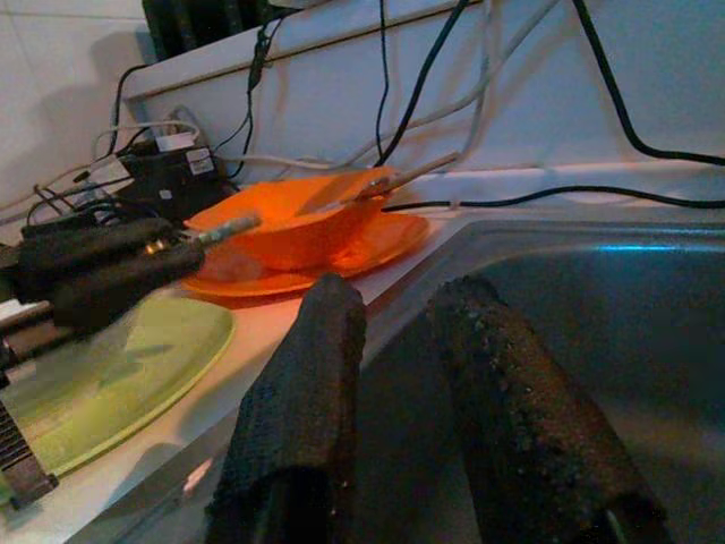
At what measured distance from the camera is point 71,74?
2.306 feet

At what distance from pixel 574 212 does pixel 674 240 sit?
90 mm

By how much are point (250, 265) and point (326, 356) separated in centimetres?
35.1

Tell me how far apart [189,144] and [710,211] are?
0.602m

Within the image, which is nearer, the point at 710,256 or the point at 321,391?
the point at 321,391

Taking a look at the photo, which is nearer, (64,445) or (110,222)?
(64,445)

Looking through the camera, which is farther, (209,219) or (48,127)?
(48,127)

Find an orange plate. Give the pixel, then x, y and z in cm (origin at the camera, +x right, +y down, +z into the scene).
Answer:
[374,246], at (1.2, -1.7, 38.8)

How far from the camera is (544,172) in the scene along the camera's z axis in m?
0.441

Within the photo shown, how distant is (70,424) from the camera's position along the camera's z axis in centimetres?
23.4

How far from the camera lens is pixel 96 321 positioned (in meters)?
0.169

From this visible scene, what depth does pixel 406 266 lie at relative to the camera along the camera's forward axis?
1.220 ft

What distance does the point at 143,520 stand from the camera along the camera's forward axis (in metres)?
0.179

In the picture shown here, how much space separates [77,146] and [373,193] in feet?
1.946

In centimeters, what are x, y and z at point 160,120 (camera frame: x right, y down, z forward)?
(-33.2, -24.2, 76.0)

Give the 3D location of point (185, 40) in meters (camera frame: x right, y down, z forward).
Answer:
(-0.260, -0.337, 0.681)

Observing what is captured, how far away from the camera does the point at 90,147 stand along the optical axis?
28.65 inches

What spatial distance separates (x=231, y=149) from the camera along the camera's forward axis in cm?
67.7
